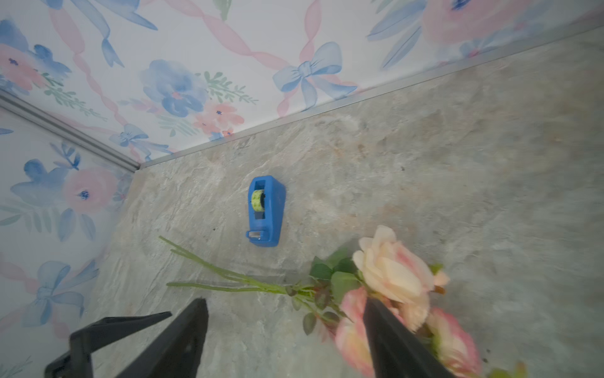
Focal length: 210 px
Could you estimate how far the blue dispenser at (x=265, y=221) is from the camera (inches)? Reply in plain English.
15 in or so.
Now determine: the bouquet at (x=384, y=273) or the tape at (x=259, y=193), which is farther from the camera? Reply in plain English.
The tape is the more distant one.
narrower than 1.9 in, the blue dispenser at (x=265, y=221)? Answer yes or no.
No
